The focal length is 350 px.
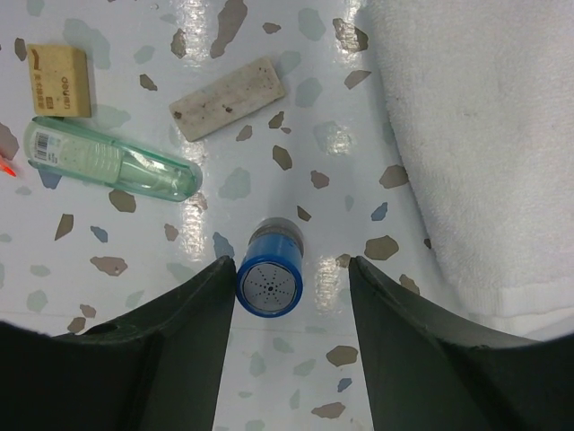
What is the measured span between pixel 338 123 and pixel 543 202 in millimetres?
101

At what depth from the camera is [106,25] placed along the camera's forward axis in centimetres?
17.2

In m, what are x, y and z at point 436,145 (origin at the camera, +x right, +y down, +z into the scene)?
(0.063, -0.033, 0.157)

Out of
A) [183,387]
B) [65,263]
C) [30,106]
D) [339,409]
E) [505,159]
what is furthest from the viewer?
[339,409]

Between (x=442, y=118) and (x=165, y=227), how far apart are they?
0.496 ft

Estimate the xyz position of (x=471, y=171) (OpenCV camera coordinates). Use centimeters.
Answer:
(7.9, -2.2, 15.6)

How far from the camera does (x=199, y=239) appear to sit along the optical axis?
0.648 feet

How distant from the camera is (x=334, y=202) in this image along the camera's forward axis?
19.2 centimetres

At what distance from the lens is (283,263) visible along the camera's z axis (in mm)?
138

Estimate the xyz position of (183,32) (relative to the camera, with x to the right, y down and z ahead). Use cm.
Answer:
(-5.5, -9.3, 17.3)

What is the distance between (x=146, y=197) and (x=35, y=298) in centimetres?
9.5

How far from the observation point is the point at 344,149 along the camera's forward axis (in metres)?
0.185

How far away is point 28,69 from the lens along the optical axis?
0.177m

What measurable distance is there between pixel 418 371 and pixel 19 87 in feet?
0.729

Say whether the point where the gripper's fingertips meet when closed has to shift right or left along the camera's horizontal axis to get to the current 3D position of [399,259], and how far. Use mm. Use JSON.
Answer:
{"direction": "right", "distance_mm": 61}

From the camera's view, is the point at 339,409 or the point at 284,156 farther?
the point at 339,409

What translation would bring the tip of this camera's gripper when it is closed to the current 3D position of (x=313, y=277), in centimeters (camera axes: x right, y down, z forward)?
(1.2, 1.5, 5.3)

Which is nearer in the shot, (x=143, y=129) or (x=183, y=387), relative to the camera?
(x=183, y=387)

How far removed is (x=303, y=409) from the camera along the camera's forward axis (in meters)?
0.224

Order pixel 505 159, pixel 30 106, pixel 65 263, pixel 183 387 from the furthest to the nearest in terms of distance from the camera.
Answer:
1. pixel 65 263
2. pixel 30 106
3. pixel 505 159
4. pixel 183 387

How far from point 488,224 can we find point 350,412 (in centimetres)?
14.7

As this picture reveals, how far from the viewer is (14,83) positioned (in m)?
0.179

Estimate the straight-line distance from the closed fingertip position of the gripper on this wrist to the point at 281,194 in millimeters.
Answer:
53

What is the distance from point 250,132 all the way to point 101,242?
10.5 centimetres

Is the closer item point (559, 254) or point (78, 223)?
point (559, 254)

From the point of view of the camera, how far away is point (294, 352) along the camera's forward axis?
0.214 metres

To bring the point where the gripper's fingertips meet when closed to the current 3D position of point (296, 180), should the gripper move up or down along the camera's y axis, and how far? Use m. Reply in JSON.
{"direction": "up", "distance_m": 0.040}
